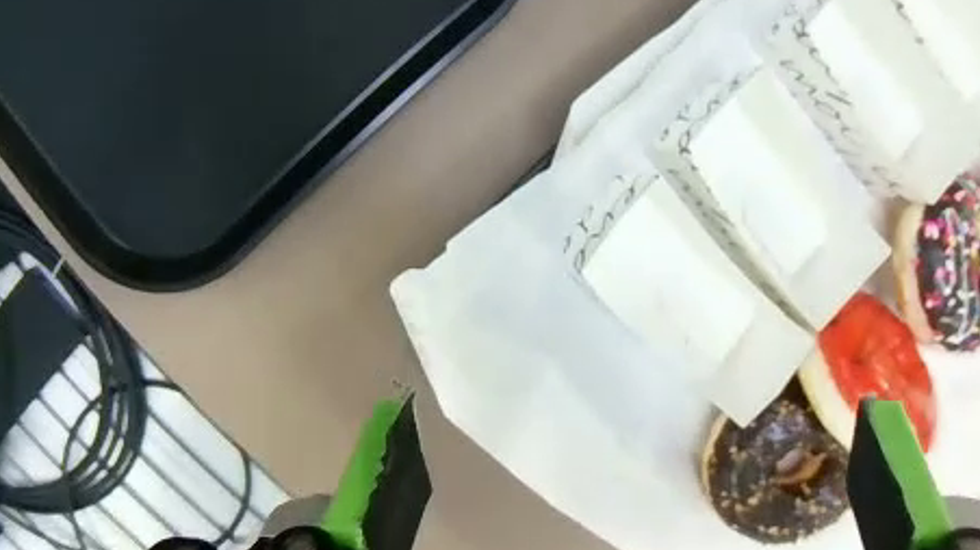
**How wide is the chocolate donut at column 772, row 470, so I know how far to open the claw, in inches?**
I'd put it at 2.3 inches.

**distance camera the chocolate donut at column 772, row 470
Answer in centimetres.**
31.6 centimetres.

